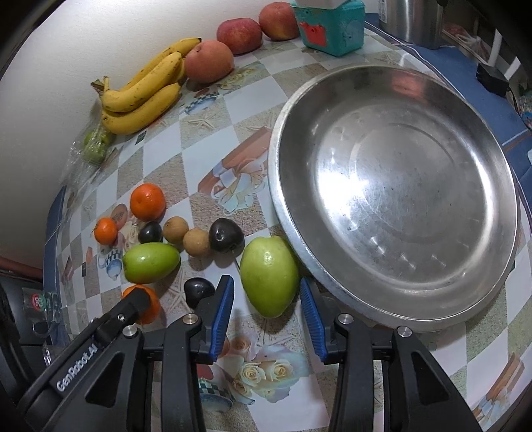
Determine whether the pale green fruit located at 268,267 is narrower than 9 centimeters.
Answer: Yes.
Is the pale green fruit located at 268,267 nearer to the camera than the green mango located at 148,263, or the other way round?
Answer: The pale green fruit.
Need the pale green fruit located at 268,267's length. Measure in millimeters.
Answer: Approximately 53 millimeters.
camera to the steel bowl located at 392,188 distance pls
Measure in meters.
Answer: Approximately 0.140 meters.
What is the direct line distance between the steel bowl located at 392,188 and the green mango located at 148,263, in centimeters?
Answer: Approximately 20.9 centimeters.
